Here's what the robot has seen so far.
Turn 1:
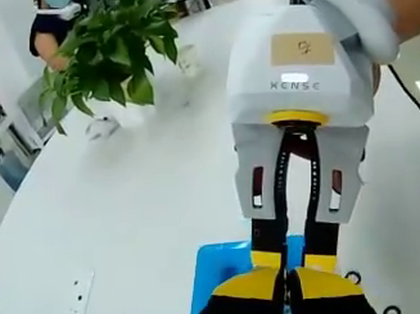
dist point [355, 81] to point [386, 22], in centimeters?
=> I get 3.0 centimetres.
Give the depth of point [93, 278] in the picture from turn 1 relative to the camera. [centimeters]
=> Maybe 39.2 centimetres.
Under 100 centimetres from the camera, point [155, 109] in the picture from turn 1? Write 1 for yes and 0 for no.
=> 1
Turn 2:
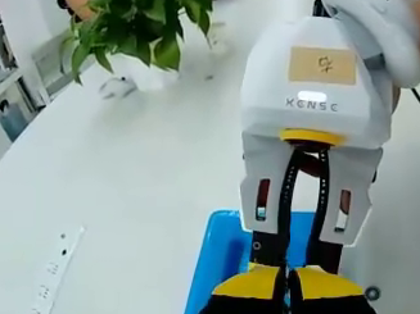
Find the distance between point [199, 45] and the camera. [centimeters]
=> I'd estimate 84.6 centimetres.
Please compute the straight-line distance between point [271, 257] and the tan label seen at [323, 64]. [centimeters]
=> I'd say 12.1 centimetres.
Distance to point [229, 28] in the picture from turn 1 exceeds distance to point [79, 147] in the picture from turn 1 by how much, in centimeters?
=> Roughly 26.3 centimetres farther from the camera.
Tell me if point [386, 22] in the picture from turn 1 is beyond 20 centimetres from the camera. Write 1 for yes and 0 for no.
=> 0
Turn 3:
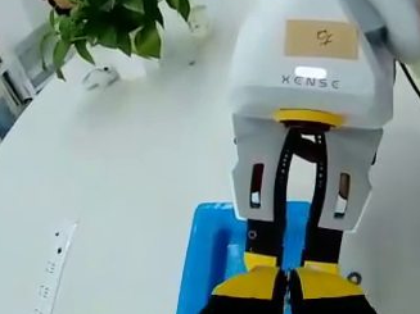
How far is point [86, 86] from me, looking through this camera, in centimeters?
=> The depth is 71.6 centimetres.
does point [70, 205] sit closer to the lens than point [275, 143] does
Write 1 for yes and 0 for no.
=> 0
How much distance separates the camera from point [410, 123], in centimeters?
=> Roughly 32.2 centimetres from the viewpoint.
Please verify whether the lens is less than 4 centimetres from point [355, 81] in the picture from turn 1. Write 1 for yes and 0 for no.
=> 0
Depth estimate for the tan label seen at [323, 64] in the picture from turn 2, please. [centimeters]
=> 9.1 centimetres from the camera.
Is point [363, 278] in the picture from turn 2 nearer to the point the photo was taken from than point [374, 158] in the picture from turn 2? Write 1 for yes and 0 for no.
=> 0
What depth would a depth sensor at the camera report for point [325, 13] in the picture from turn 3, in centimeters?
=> The depth is 8.0 centimetres.
